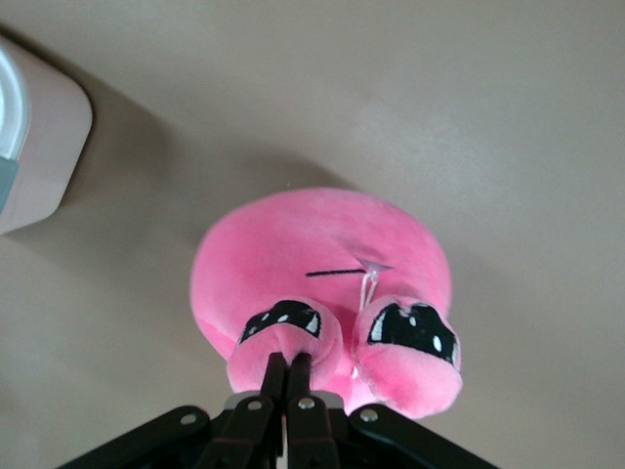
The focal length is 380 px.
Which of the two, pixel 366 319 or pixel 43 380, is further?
pixel 43 380

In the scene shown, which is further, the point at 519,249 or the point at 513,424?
the point at 513,424

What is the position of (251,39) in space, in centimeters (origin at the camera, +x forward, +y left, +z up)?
(43.1, 7.3, 22.5)

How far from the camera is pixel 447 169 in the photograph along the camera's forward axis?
1.460ft

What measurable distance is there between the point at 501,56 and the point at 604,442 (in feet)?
1.72

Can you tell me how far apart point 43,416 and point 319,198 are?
2.069ft

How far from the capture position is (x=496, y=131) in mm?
430

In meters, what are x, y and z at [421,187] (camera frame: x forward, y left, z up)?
(0.453, -0.128, 0.059)

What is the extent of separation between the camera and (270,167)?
465 millimetres

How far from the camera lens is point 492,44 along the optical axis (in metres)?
0.41

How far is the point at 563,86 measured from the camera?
16.19 inches

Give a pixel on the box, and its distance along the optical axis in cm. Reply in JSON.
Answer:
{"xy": [34, 137], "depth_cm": 36.4}

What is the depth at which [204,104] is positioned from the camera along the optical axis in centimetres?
45.4

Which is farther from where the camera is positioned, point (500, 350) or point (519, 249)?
point (500, 350)

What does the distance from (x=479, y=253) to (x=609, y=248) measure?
151 millimetres

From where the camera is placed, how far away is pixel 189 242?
0.50m

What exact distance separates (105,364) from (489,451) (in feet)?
1.88

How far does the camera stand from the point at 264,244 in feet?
0.79
